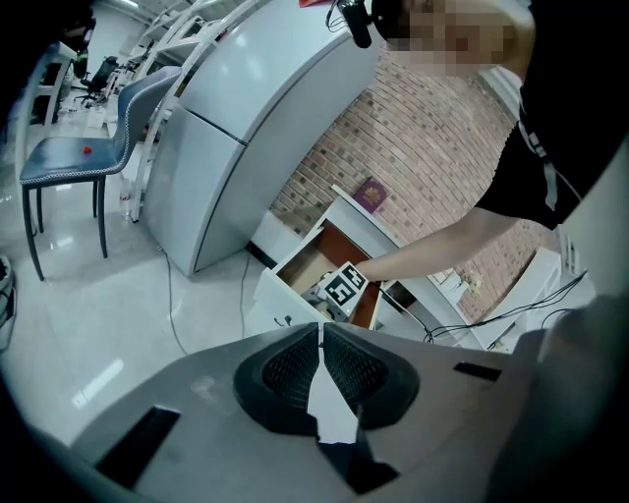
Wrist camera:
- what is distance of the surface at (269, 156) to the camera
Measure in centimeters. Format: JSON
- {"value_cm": 54.4}
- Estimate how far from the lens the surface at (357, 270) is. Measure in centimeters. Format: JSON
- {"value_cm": 32.5}
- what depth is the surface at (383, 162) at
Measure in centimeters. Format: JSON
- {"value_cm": 79.9}
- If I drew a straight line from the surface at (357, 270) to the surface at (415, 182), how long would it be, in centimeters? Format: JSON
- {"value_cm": 85.8}
